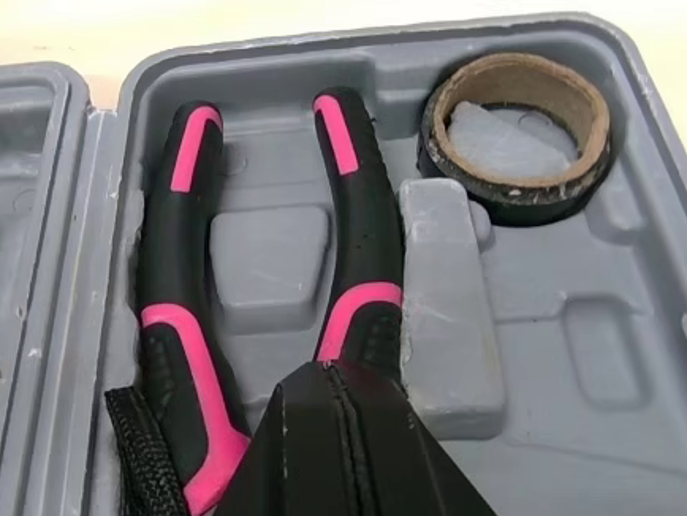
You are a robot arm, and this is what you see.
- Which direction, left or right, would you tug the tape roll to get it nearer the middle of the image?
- Left.
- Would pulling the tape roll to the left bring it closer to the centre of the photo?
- Yes.
